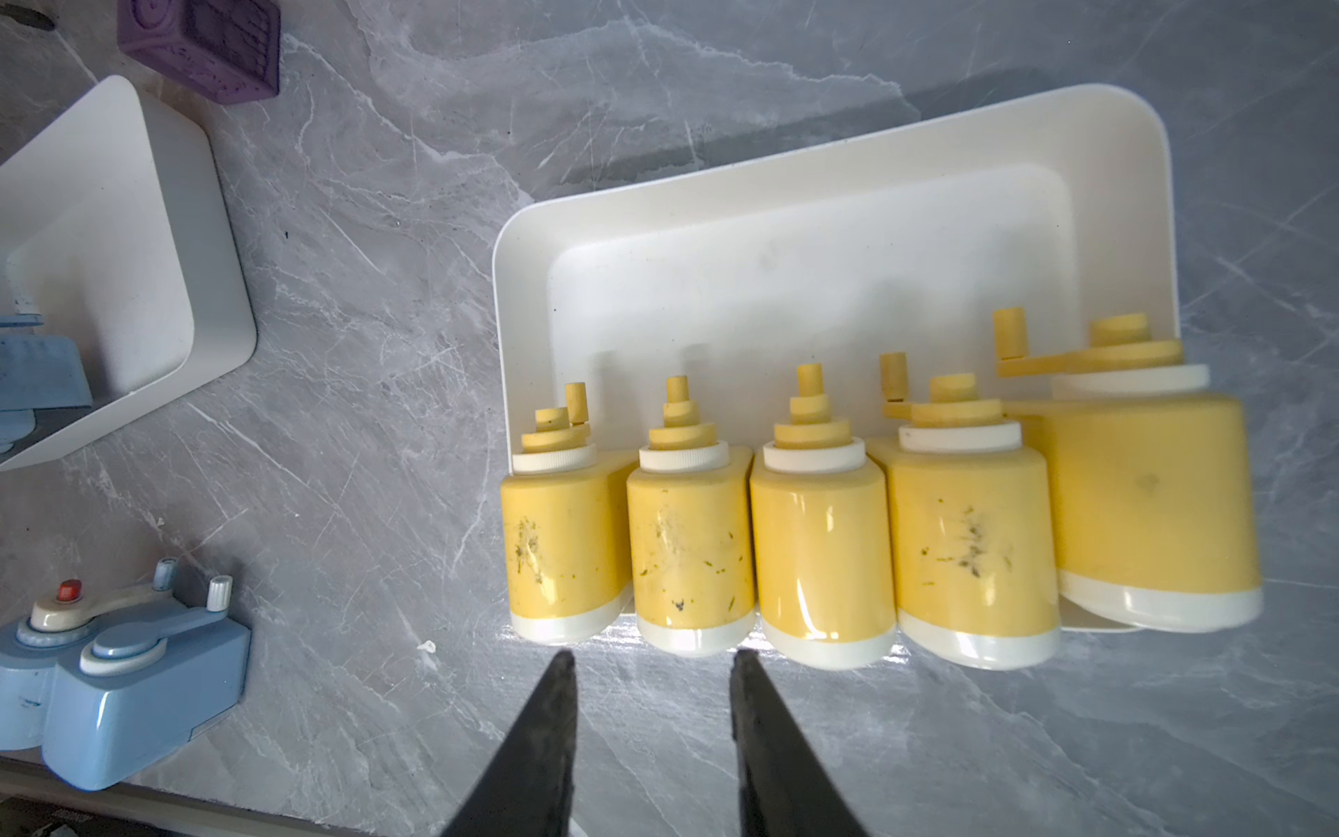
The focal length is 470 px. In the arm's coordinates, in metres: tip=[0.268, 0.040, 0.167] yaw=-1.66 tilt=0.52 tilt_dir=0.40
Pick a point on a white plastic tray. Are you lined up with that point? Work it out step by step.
White plastic tray: pixel (844, 251)
Where the gripper would land: (710, 563)
Error right in the picture ≈ 0.052 m
Error up in the picture ≈ 0.121 m
Picture right, in the arm's axes = (cos(yaw), sin(yaw)) = (cos(-1.66), sin(-1.66)) = (-0.089, -0.996)
Picture up, in the arm's axes = (-sin(yaw), cos(yaw)) = (0.996, -0.089)
Move = error right · picture right + error up · picture up = 0.052 · (-0.089, -0.996) + 0.121 · (0.996, -0.089) = (0.116, -0.063) m
Goal = tip + move = (0.268, 0.040) + (0.116, -0.063) = (0.384, -0.023) m
Length of the move = √(0.116² + (-0.063)²) = 0.132 m
Lined up (within 0.02 m)? 0.132 ≥ 0.02, so no
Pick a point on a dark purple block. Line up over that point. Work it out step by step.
Dark purple block: pixel (206, 42)
Where the gripper would land: (710, 563)
Error right in the picture ≈ -0.315 m
Error up in the picture ≈ 0.253 m
Picture right, in the arm's axes = (cos(yaw), sin(yaw)) = (cos(-1.66), sin(-1.66)) = (-0.089, -0.996)
Picture up, in the arm's axes = (-sin(yaw), cos(yaw)) = (0.996, -0.089)
Move = error right · picture right + error up · picture up = -0.315 · (-0.089, -0.996) + 0.253 · (0.996, -0.089) = (0.280, 0.291) m
Goal = tip + move = (0.268, 0.040) + (0.280, 0.291) = (0.548, 0.331) m
Length of the move = √(0.280² + 0.291²) = 0.404 m
Lined up already (within 0.02 m)? 0.404 ≥ 0.02, so no
